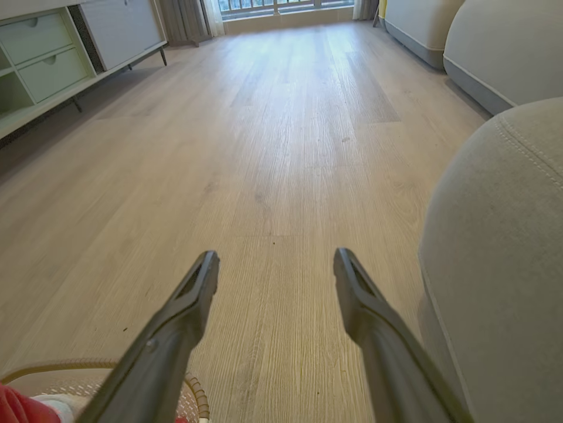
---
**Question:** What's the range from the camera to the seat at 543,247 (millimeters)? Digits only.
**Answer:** 221

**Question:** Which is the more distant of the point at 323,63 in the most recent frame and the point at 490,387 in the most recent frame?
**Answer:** point at 323,63 in the most recent frame

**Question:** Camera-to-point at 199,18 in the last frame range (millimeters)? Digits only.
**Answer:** 3168

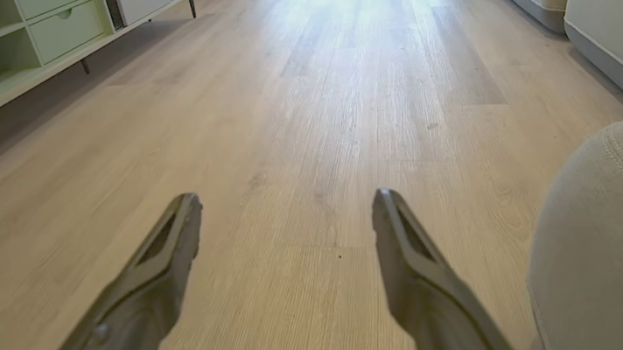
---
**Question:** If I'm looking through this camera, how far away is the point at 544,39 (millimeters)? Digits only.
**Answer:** 1714

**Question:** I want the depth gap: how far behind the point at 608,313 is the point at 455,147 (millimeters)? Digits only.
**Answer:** 726

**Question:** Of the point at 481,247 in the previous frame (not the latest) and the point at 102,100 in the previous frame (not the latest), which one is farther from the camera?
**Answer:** point at 102,100 in the previous frame (not the latest)

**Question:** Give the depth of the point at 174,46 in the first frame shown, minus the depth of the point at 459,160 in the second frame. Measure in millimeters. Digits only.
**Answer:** 2154

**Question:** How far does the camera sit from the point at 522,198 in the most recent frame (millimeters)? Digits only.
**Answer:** 921

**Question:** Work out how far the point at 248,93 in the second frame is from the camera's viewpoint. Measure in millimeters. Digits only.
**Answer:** 1550

